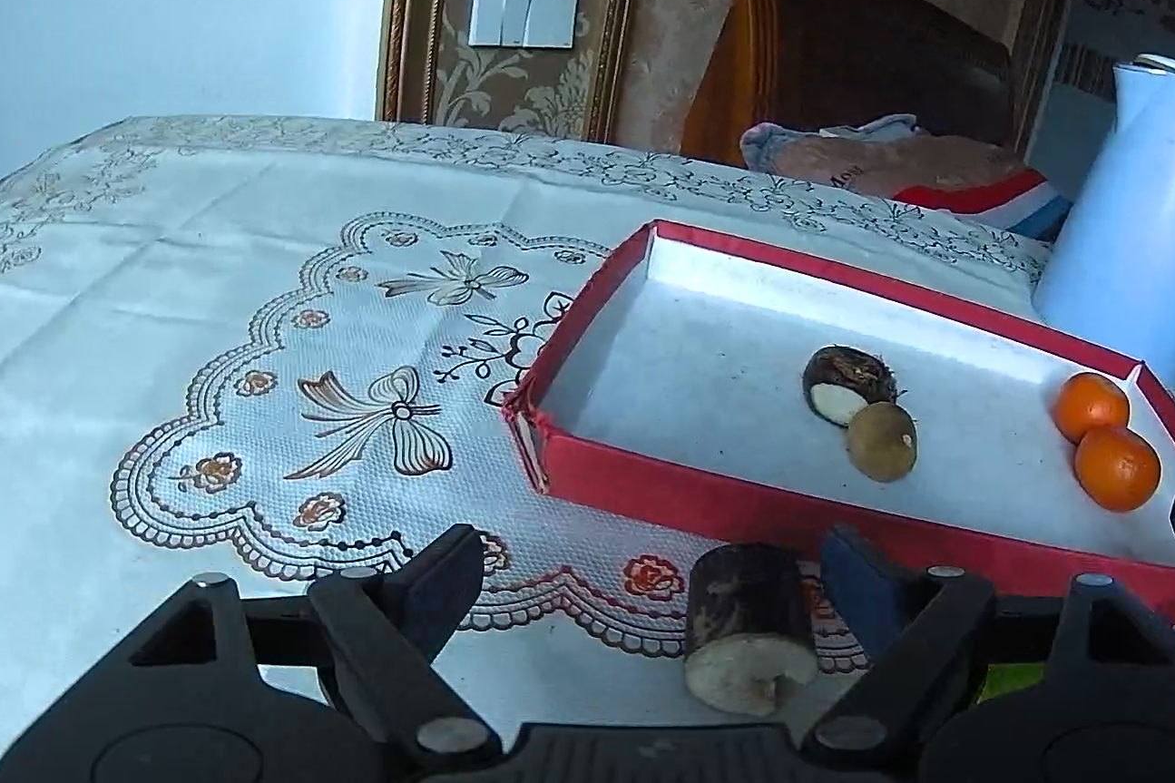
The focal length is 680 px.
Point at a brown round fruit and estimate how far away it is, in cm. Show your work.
Position in the image: (879, 434)
Edge pixels: (881, 403), (881, 481)
Apparent size = 481 - 403 = 78 px
Real size ≈ 3.0 cm
Depth = focal length × real size / apparent size = 680 × 3.0 / 78 = 26.2 cm
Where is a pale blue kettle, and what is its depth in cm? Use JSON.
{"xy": [1147, 258], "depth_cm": 38.6}
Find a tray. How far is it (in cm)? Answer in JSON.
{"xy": [662, 405], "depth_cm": 27.5}
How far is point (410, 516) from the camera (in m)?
0.201
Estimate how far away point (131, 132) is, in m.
0.492
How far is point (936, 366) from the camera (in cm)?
34.7
